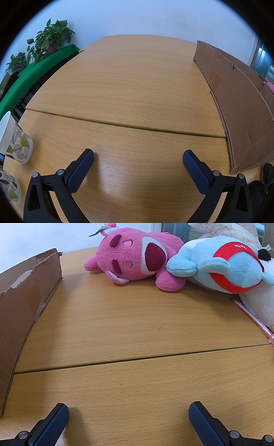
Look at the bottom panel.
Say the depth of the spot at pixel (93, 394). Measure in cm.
11.2
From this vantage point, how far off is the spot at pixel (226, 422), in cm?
9.4
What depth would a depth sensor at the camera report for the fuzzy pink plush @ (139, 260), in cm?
22.0
